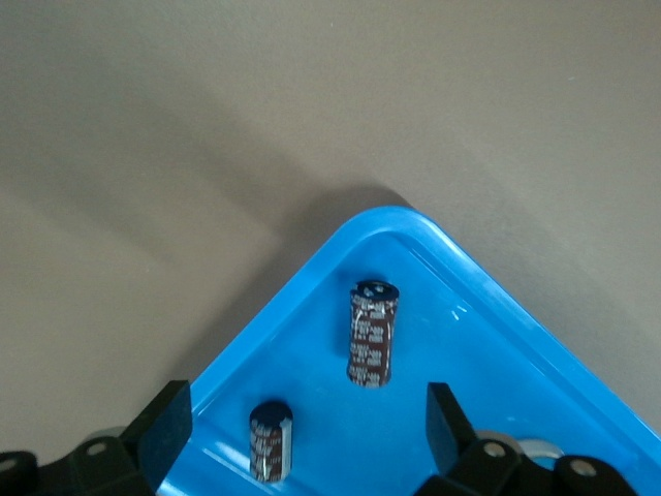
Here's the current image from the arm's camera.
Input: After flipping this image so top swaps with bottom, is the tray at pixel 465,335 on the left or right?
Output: right
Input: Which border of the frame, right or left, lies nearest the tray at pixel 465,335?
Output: right
